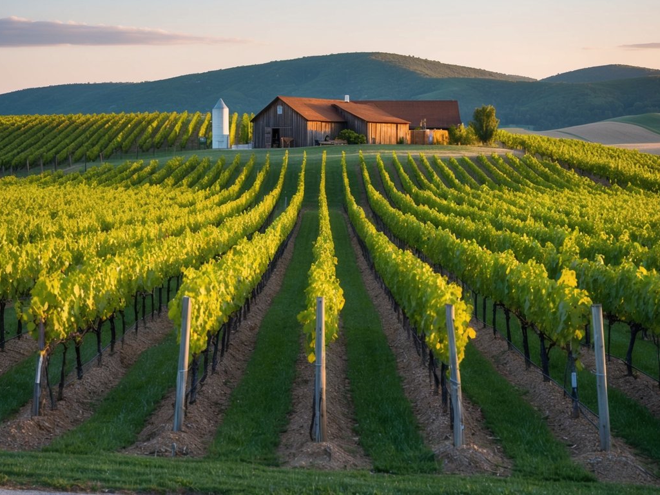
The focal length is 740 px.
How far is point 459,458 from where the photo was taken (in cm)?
1030

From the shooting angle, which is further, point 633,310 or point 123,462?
point 633,310

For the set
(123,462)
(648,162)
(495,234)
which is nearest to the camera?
(123,462)

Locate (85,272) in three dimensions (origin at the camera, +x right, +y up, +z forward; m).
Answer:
(-5.05, -0.51, 15.14)

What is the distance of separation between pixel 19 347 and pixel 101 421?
19.8ft

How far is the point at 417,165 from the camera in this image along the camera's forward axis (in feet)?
216

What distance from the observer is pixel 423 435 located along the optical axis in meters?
11.7

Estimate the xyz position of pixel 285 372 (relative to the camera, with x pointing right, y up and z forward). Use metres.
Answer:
(-0.90, -2.55, 15.11)

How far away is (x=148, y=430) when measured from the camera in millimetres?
11589

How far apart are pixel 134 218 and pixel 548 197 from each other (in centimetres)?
2644

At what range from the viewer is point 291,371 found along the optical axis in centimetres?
1524

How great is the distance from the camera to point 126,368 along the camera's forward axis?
1568 cm

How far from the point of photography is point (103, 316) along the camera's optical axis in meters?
14.9

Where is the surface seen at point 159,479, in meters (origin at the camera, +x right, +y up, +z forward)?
(-1.99, -2.71, 8.59)

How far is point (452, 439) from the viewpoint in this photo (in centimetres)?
1122

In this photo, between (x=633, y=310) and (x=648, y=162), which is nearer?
(x=633, y=310)

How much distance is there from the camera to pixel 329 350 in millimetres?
16677

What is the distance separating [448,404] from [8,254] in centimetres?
1125

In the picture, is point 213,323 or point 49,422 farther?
point 213,323

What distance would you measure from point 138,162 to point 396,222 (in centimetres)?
4119

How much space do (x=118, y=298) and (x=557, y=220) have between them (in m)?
23.9

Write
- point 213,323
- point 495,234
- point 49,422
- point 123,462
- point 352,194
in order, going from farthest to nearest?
1. point 352,194
2. point 495,234
3. point 213,323
4. point 49,422
5. point 123,462

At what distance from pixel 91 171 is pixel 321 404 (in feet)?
195
